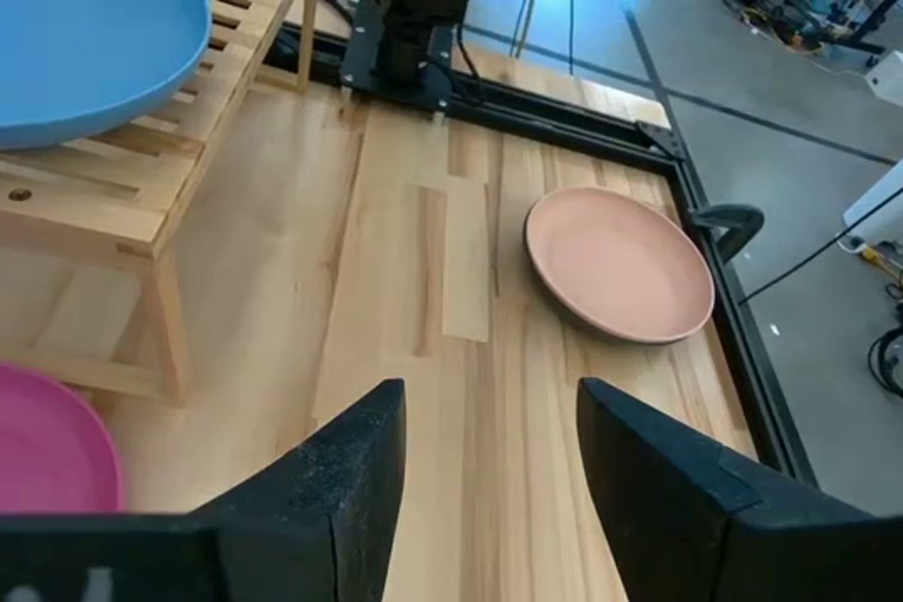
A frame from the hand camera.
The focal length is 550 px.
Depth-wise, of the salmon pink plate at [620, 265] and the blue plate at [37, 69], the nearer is the blue plate.
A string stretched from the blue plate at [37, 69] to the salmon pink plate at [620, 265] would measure 0.501 m.
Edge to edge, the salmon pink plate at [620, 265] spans 0.197 m.
